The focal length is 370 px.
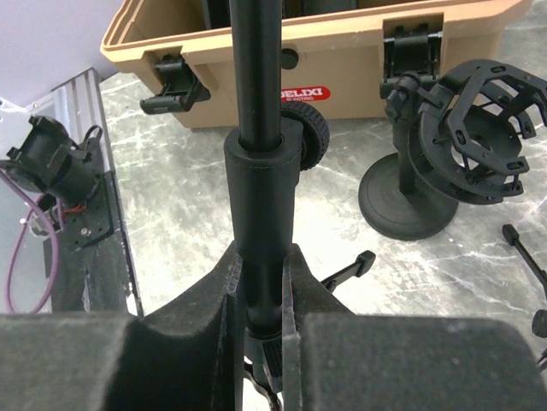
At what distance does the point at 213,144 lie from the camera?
557 mm

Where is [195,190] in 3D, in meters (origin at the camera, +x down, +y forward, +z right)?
(-0.021, 0.528, -0.110)

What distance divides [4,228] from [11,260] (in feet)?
0.240

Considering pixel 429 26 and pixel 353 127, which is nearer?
pixel 429 26

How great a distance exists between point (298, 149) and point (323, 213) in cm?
36.2

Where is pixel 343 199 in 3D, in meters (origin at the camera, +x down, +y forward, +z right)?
(-0.008, 0.453, 0.085)

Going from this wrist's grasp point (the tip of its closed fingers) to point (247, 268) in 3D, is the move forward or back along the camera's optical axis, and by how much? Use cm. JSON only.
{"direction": "back", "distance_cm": 3.3}

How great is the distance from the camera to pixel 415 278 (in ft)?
1.268

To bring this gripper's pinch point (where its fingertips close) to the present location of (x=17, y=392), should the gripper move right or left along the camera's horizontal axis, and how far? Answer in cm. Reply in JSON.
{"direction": "left", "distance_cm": 1.8}

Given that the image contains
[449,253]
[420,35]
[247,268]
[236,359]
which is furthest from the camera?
[449,253]

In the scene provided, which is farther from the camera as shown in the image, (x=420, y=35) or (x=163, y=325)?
(x=420, y=35)

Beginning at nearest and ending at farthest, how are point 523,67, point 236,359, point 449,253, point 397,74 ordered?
point 236,359
point 397,74
point 449,253
point 523,67

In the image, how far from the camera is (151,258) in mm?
500

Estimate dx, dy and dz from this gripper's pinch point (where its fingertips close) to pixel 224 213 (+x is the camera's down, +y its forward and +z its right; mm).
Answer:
(-7, 346, -63)

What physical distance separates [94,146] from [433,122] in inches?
21.64

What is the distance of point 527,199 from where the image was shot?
387 millimetres

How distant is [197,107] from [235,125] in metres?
0.065

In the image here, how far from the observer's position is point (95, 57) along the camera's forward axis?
731 millimetres

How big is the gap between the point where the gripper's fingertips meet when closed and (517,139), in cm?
25.2

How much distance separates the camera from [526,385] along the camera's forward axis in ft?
0.095

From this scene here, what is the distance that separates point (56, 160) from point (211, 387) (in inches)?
20.13

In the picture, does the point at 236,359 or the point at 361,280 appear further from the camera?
the point at 361,280

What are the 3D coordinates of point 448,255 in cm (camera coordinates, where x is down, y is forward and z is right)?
(5.3, 38.7, 18.5)

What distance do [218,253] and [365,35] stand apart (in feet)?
0.976

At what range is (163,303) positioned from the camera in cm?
46.4

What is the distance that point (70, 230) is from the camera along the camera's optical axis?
1.810ft

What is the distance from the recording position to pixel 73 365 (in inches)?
1.24
